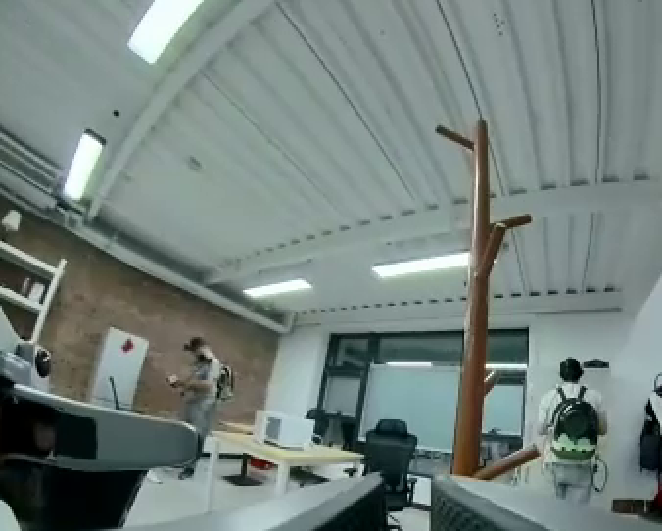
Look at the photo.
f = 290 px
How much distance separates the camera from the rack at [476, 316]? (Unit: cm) 37 centimeters.
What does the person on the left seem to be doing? Looking at something in their hands
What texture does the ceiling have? Ridged, like corrugated panels
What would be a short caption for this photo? Two people wearing backpacks in an office
